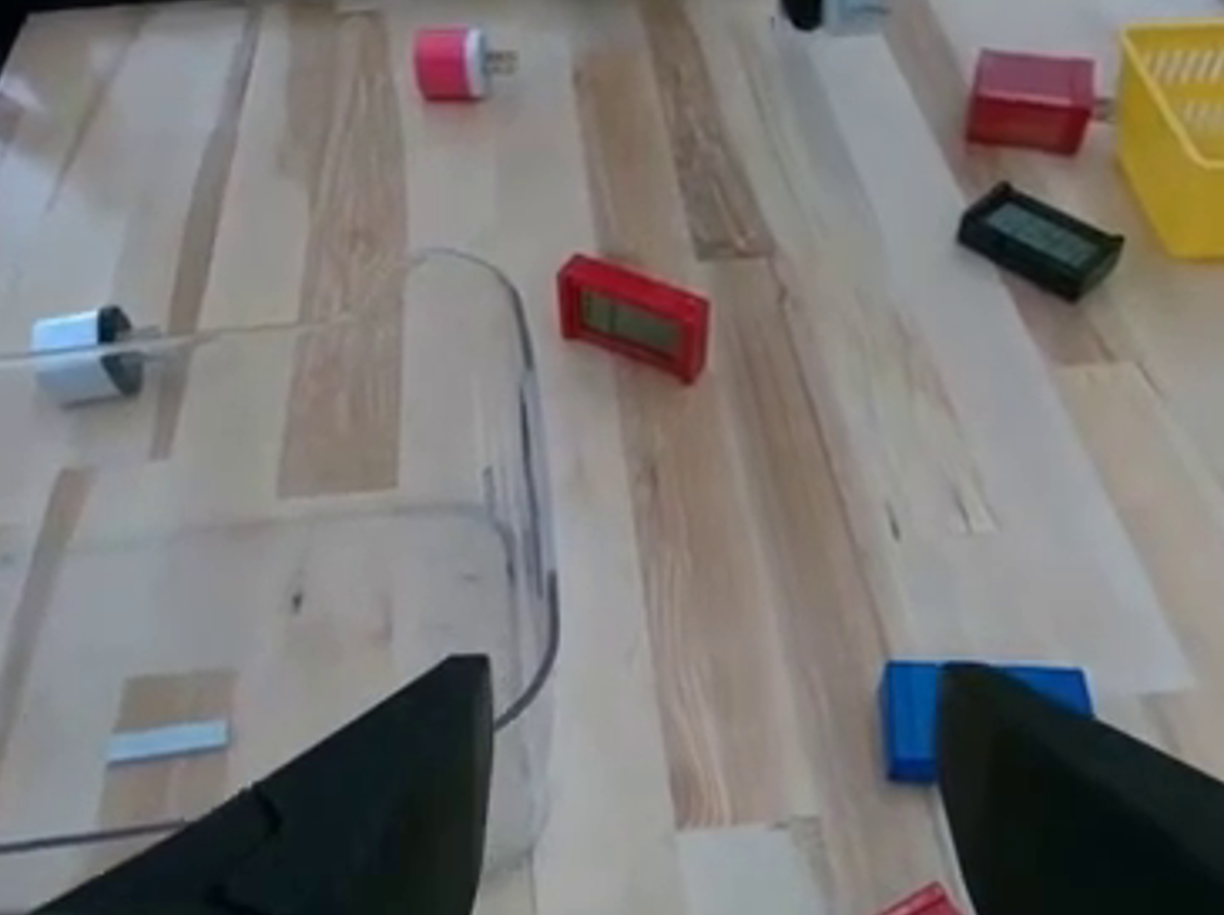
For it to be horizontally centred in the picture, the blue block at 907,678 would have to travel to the left.
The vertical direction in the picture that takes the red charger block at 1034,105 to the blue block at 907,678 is down.
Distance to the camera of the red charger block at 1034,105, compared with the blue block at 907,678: farther.
